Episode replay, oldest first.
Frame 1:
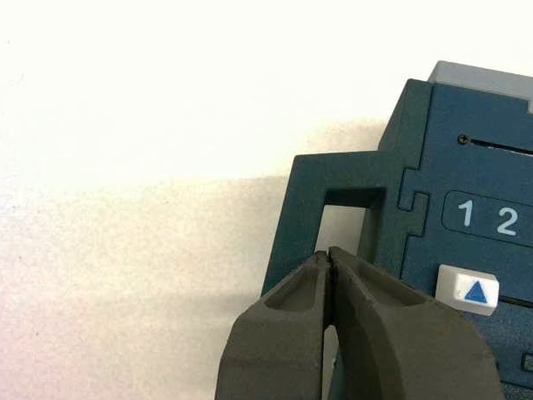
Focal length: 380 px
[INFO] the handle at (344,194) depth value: 14.2 cm.
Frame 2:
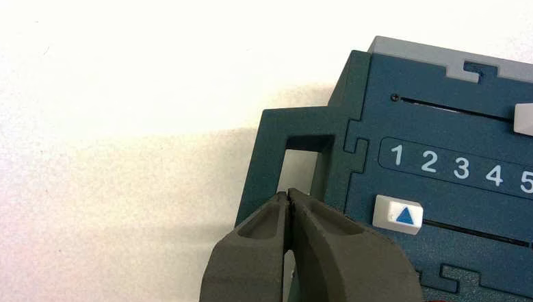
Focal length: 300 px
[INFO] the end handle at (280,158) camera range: 13.8 cm.
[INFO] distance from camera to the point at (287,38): 23.9 cm.
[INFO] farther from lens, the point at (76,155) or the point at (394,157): The point at (76,155).
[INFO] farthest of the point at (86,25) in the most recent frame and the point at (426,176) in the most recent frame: The point at (86,25) in the most recent frame.
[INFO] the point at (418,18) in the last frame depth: 24.0 cm.
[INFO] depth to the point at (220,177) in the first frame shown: 23.0 cm.
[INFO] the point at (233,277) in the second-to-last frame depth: 21.8 cm.
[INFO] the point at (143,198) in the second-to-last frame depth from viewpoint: 23.3 cm.
